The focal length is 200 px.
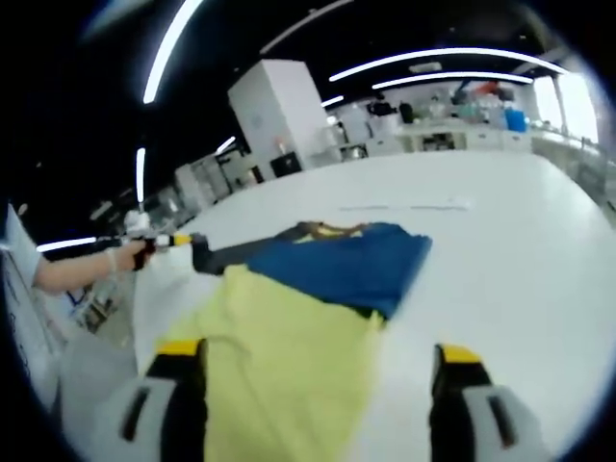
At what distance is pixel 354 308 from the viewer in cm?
21.1

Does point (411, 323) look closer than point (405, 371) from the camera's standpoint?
No

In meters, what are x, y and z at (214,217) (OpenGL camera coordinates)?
(-0.630, 0.193, -1.110)

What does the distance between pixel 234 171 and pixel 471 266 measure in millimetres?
6385

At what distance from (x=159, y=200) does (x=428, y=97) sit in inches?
325.66

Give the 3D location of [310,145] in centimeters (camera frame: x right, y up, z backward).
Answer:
(-9.9, 152.8, -272.0)

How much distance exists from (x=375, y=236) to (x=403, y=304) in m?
0.136

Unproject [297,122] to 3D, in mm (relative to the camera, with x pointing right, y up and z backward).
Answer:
(-277, 1817, -2492)

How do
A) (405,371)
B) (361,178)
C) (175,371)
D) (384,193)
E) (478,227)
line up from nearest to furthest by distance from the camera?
(175,371), (405,371), (478,227), (384,193), (361,178)

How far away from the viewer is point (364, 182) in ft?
2.010

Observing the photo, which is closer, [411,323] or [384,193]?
[411,323]

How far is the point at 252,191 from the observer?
4.571 feet

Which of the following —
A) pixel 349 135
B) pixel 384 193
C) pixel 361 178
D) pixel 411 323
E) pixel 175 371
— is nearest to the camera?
pixel 175 371

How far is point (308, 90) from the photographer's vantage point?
2.544m

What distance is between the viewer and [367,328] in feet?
0.596

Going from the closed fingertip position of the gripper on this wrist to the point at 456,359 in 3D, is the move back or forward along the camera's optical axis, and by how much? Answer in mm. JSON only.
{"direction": "back", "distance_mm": 61}

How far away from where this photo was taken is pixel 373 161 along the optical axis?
0.874 meters

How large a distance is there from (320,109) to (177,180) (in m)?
4.424

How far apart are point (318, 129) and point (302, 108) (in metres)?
0.440

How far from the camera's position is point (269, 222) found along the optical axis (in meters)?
0.585

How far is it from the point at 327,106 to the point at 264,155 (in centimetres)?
364.7

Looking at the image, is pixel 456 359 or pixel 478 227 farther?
pixel 478 227

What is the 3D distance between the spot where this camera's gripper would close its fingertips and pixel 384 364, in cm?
7.1

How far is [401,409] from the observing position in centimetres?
10.8

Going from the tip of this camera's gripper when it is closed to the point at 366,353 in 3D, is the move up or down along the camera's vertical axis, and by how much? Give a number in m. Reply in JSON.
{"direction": "down", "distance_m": 0.038}

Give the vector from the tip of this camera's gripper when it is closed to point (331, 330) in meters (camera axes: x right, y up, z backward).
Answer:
(0.004, -0.030, -0.069)

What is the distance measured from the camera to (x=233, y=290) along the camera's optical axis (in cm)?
32.1
